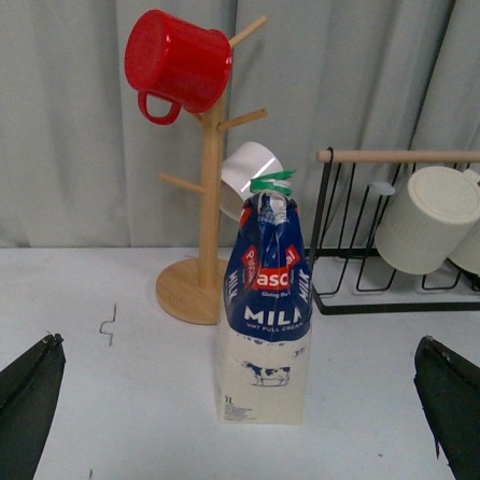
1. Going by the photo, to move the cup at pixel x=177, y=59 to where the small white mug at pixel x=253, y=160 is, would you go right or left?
Right.
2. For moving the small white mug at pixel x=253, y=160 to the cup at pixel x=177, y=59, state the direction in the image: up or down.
Up.
